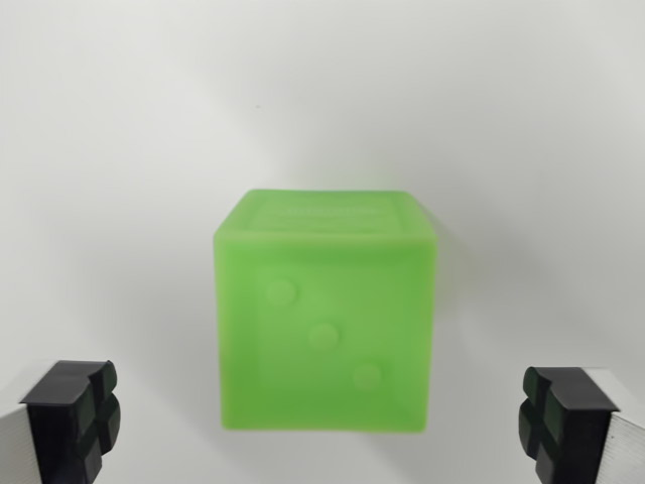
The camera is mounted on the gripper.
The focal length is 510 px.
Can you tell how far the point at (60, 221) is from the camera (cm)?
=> 17.1 centimeters.
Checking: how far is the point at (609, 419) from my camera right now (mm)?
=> 90 millimeters.
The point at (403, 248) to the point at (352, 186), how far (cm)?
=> 5.4 centimeters.
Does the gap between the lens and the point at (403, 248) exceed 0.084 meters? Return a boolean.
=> True
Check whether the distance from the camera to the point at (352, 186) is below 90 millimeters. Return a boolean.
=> False
